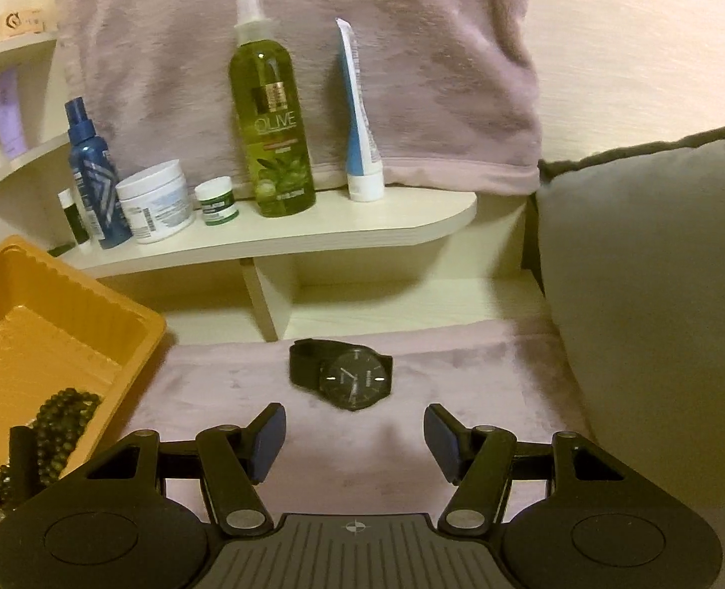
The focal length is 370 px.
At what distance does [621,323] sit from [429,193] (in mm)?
166

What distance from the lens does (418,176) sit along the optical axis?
28.0 centimetres

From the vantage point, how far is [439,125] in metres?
0.263

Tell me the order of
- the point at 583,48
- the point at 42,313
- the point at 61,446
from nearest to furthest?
1. the point at 61,446
2. the point at 583,48
3. the point at 42,313

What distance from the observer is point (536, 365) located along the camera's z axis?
0.242 metres

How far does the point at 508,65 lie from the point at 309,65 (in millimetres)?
148

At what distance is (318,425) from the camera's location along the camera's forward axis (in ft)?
0.747

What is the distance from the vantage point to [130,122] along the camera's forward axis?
0.878 feet

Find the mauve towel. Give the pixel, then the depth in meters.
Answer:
(456, 376), 0.248 meters

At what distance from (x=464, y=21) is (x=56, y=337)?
1.441ft

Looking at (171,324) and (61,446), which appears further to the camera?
(171,324)

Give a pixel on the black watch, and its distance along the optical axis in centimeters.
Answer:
[353, 378], 23.1 centimeters

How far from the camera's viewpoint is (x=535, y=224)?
1.034ft

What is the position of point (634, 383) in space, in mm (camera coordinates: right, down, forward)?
(140, 43, 152)

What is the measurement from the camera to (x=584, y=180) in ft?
0.721

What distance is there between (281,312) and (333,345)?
0.273ft

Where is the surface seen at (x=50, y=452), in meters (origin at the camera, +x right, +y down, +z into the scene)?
(-0.224, 0.109, 0.180)

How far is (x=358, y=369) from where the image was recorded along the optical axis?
231 millimetres

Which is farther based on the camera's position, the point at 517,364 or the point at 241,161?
the point at 241,161
